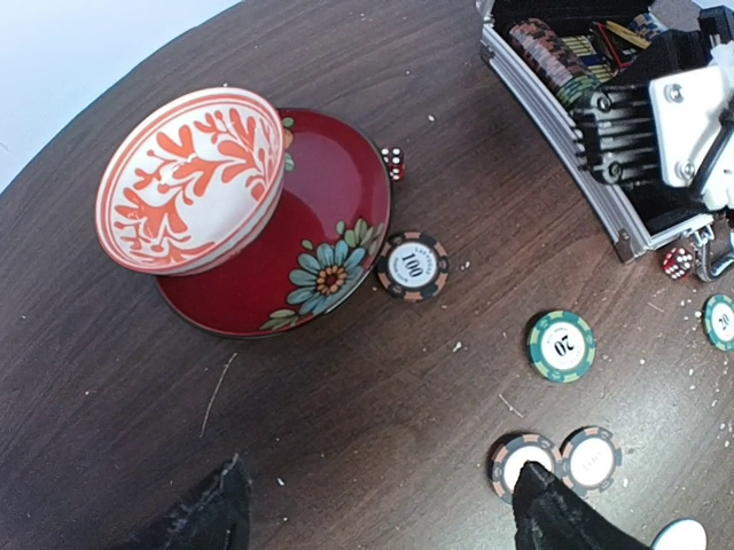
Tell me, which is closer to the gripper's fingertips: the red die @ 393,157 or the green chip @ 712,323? red die
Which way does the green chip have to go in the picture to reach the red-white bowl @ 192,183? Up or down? up
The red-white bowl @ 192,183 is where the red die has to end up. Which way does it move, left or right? left
